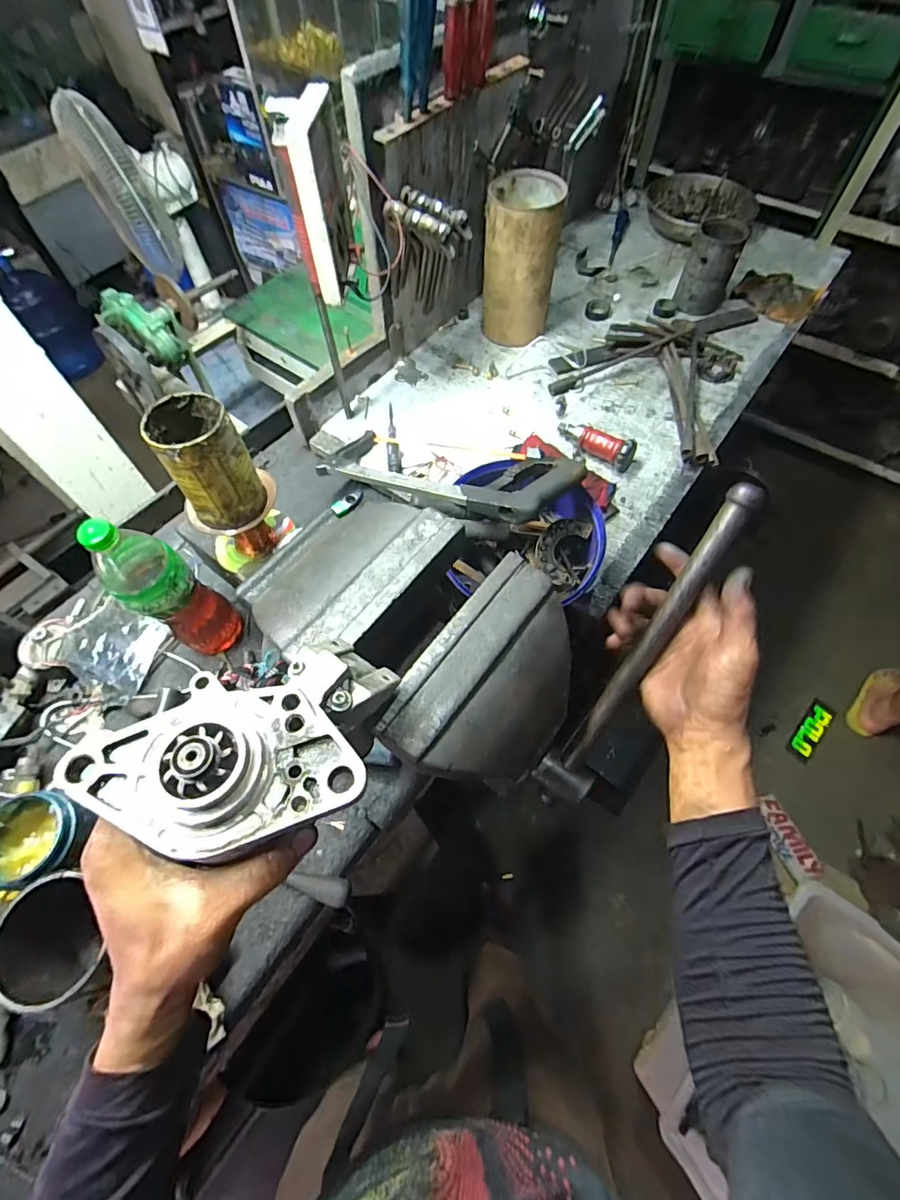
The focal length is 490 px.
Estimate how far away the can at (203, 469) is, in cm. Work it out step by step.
Edges: (165, 397), (253, 524)
True size ≈ 15.3 cm
Size in pixels = √((253 - 165)² + (524 - 397)²) = 155 px
Distance from the camera = focal length × true size / size in pixels = 490 × 15.3 / 155 = 48.4 cm
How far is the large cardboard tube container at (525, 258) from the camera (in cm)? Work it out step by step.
Edges: (531, 168), (502, 346)
True size ≈ 32.9 cm
Size in pixels = √((531 - 502)² + (346 - 168)²) = 180 px
Distance from the camera = focal length × true size / size in pixels = 490 × 32.9 / 180 = 89.6 cm
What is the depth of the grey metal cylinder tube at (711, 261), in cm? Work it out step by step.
Edges: (729, 218), (691, 316)
True size ≈ 20.7 cm
Size in pixels = √((729 - 691)² + (316 - 218)²) = 105 px
Distance from the camera = focal length × true size / size in pixels = 490 × 20.7 / 105 = 96.6 cm
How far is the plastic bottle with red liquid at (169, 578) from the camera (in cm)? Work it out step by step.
Edges: (79, 525), (236, 643)
True size ≈ 23.5 cm
Size in pixels = √((236 - 79)² + (643 - 525)²) = 196 px
Distance from the camera = focal length × true size / size in pixels = 490 × 23.5 / 196 = 58.8 cm
